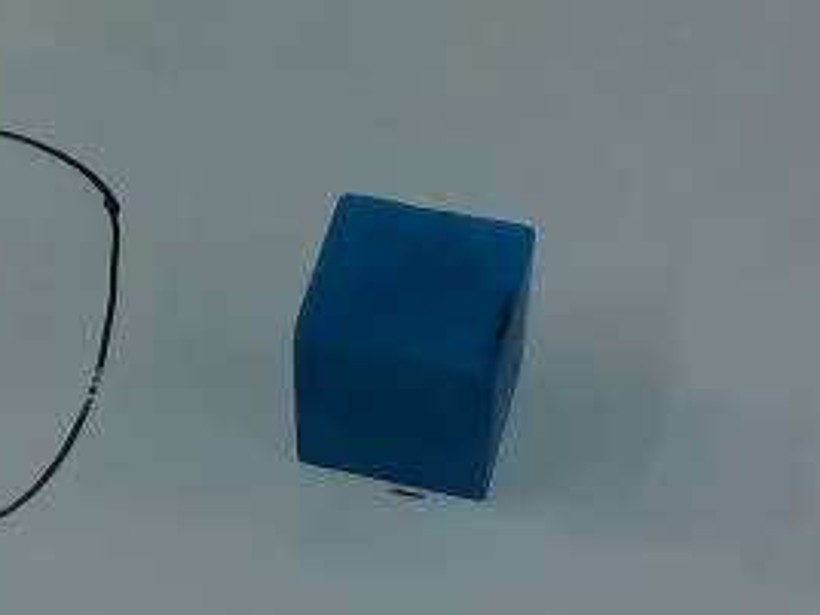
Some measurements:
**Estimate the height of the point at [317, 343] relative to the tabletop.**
around 54mm

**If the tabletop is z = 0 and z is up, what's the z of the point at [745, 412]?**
around 0mm

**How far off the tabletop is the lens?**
around 373mm

